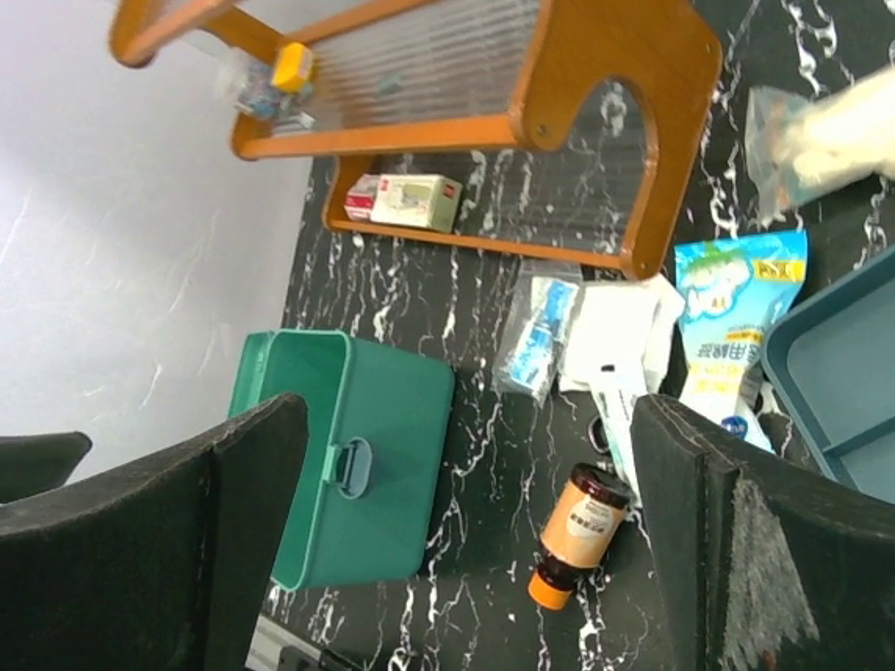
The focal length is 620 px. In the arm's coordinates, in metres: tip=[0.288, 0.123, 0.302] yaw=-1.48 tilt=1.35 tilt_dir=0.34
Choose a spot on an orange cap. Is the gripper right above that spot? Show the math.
Orange cap: at (548, 595)
Spot straight below the gripper: (847, 490)
Error right in the image ≈ -0.194 m
Error up in the image ≈ -0.058 m
Image right, in the arm's axes = (cos(yaw), sin(yaw)) = (cos(-1.48), sin(-1.48)) = (0.091, -0.996)
Image up, in the arm's axes = (-sin(yaw), cos(yaw)) = (0.996, 0.091)
Move = error right · image right + error up · image up = -0.194 · (0.091, -0.996) + (-0.058) · (0.996, 0.091) = (-0.075, 0.188) m
Target = tip + move = (0.288, 0.123) + (-0.075, 0.188) = (0.213, 0.311) m
Length of the move = √((-0.075)² + 0.188²) = 0.202 m
Lined up (within 0.02 m)? 0.202 ≥ 0.02, so no
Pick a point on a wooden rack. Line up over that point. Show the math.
Wooden rack: at (485, 53)
Spot straight below the gripper: (847, 490)
Error right in the image ≈ -0.125 m
Error up in the image ≈ 0.288 m
Image right, in the arm's axes = (cos(yaw), sin(yaw)) = (cos(-1.48), sin(-1.48)) = (0.091, -0.996)
Image up, in the arm's axes = (-sin(yaw), cos(yaw)) = (0.996, 0.091)
Move = error right · image right + error up · image up = -0.125 · (0.091, -0.996) + 0.288 · (0.996, 0.091) = (0.275, 0.151) m
Target = tip + move = (0.288, 0.123) + (0.275, 0.151) = (0.563, 0.274) m
Length of the move = √(0.275² + 0.151²) = 0.314 m
Lined up already (within 0.02 m)? 0.314 ≥ 0.02, so no
